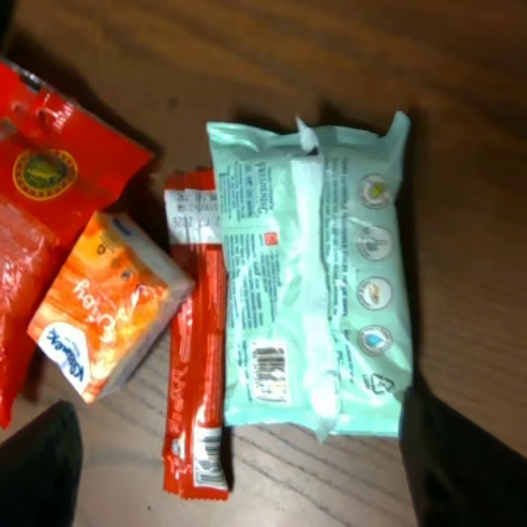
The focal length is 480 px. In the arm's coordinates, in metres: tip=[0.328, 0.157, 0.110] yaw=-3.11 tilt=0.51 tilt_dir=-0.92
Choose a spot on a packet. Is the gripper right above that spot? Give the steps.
Packet: pixel (318, 328)
Spot straight below the gripper: (307, 344)
Offset right in the picture: about 0.004 m
Offset up in the picture: about 0.007 m
Picture right, in the arm's axes = (cos(yaw), sin(yaw)) = (cos(-3.11), sin(-3.11)) = (-1.000, -0.032)
Picture up, in the arm's axes = (-sin(yaw), cos(yaw)) = (0.032, -1.000)
Move = offset right * picture right + offset up * picture up = 0.004 * (-1.000, -0.032) + 0.007 * (0.032, -1.000) = (-0.004, -0.007) m
Target = tip + move = (0.328, 0.157) + (-0.004, -0.007) = (0.324, 0.150) m
Length of the move = sqrt((-0.004)^2 + (-0.007)^2) = 0.008 m
Lined up (within 0.02 m)? 0.008 < 0.02, so yes
